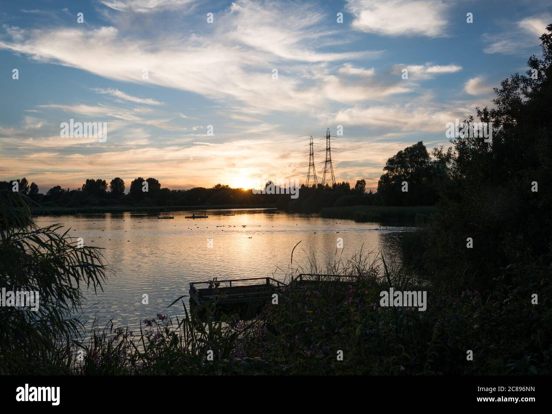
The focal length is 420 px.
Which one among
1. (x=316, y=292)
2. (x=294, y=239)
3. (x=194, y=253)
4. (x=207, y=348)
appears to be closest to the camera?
(x=207, y=348)

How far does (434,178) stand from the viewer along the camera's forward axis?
21.4 m

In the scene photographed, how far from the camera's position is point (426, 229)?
3267 centimetres

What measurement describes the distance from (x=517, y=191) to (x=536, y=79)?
23.7 ft

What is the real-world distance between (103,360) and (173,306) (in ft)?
63.7

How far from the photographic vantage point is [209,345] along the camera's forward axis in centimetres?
537

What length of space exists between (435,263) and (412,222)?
203ft

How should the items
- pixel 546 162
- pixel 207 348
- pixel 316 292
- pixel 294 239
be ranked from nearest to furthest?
pixel 207 348 < pixel 316 292 < pixel 546 162 < pixel 294 239

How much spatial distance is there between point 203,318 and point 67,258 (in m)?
5.41

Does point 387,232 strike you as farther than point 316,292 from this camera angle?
Yes

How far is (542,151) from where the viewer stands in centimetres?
1358

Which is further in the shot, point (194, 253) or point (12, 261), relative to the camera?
point (194, 253)

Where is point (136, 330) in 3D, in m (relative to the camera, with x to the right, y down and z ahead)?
(-6.91, 6.09, 20.71)

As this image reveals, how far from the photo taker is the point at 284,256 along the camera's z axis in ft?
150

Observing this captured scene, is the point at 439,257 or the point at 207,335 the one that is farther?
the point at 439,257

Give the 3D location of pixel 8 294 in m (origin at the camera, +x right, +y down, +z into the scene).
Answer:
(-2.79, 0.91, 4.38)

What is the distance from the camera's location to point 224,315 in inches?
233

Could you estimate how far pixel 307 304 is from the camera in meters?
8.36

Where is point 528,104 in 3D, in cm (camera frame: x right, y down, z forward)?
(1054, -425, 1751)

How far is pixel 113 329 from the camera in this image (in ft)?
63.7

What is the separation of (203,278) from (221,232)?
1758 inches

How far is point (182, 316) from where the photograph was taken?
20.6 m

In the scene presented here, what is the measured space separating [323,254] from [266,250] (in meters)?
9.91
